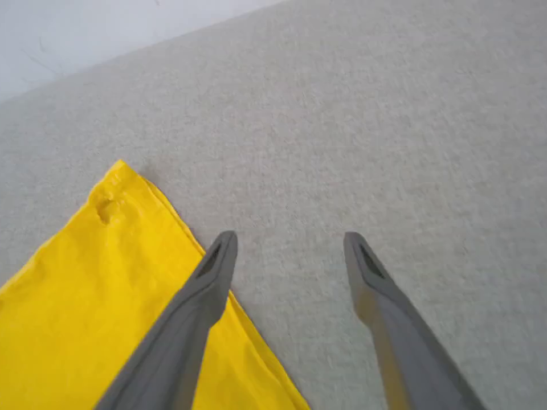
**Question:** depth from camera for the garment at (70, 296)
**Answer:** 197 mm.

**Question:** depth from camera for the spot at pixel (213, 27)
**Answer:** 335 mm.

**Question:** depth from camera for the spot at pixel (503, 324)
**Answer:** 126 mm.

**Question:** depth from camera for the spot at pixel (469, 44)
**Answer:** 210 mm.

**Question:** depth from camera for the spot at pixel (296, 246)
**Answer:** 171 mm.

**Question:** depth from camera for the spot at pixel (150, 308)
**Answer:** 176 mm.

